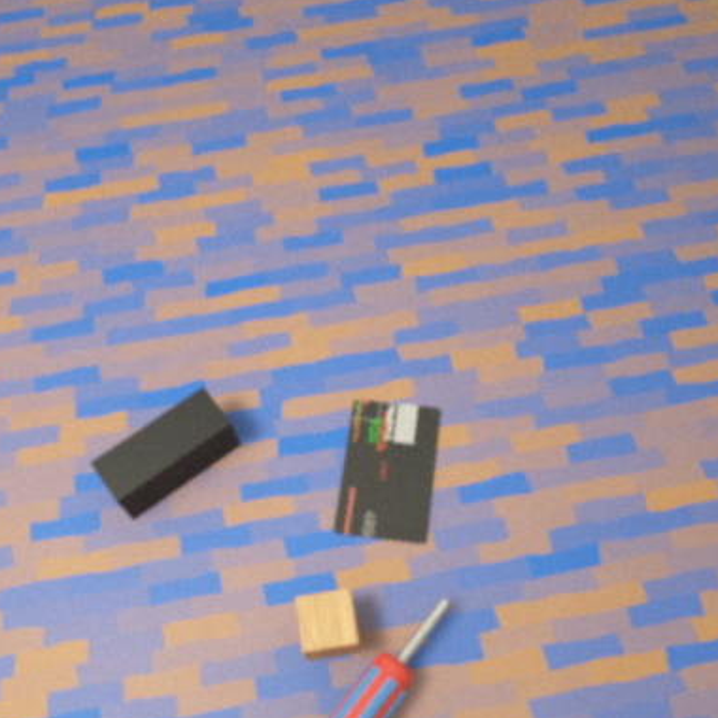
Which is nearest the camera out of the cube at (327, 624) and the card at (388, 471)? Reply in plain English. Pretty sure it's the cube.
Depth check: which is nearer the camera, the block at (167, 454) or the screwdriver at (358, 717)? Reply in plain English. The screwdriver, I think.
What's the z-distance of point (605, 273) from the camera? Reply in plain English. Estimated at 550 millimetres.
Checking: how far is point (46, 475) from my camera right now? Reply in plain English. About 497 millimetres from the camera.
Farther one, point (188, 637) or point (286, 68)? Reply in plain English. Point (286, 68), I'd say.
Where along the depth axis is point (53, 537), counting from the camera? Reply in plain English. Around 478 millimetres.
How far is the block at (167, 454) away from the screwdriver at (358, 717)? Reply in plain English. ~174 millimetres
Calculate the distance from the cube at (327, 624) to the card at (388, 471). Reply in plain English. Just about 103 millimetres.
